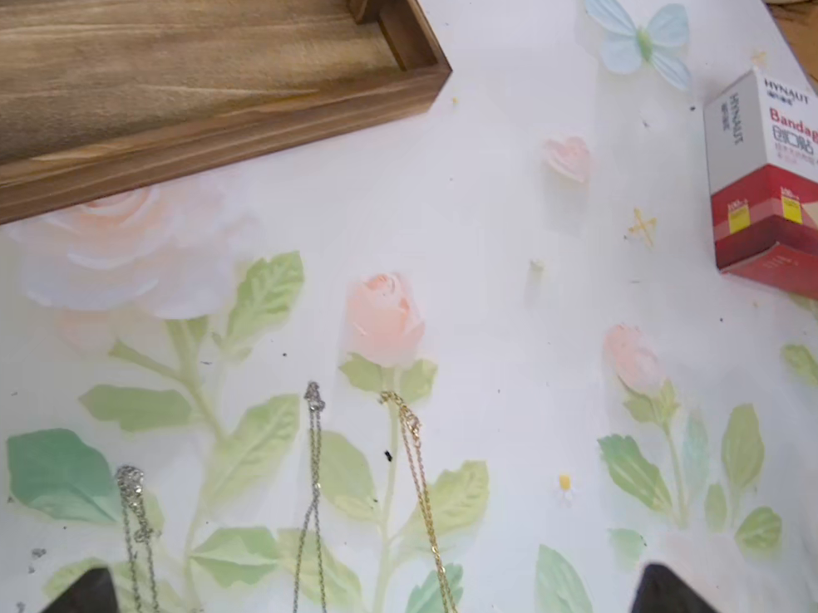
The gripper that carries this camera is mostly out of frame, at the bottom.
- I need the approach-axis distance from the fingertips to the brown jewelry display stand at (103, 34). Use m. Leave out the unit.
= 0.264
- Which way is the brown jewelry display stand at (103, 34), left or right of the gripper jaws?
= left
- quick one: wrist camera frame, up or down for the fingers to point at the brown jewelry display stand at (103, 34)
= up
